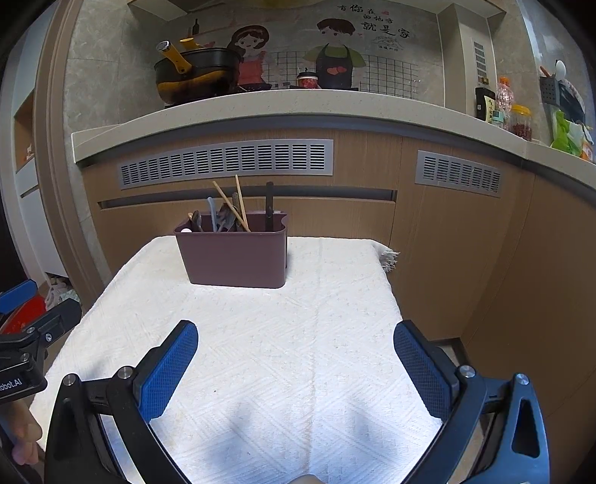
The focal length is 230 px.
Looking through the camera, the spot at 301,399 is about 21 centimetres away.
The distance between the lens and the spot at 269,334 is 30 centimetres.
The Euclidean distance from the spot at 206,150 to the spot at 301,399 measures 51 centimetres.
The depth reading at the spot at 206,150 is 48 centimetres.
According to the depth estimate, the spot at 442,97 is 80 centimetres from the camera.
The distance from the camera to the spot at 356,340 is 28 centimetres.
